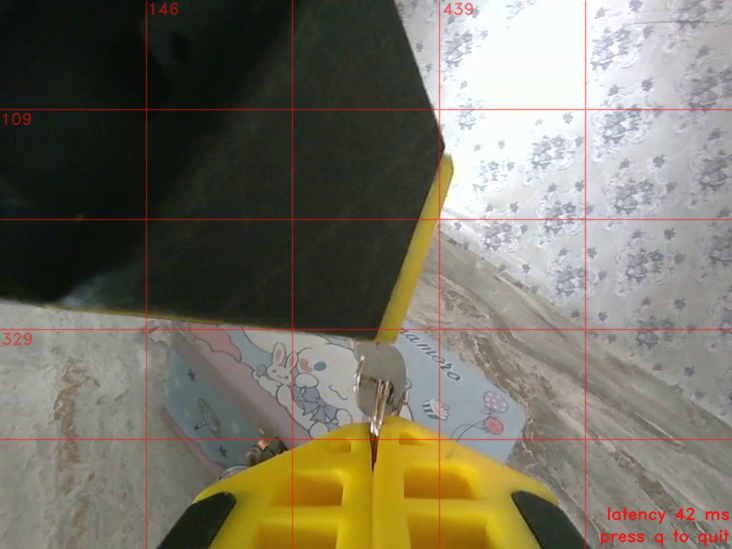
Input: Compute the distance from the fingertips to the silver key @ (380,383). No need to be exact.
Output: ~12 millimeters.
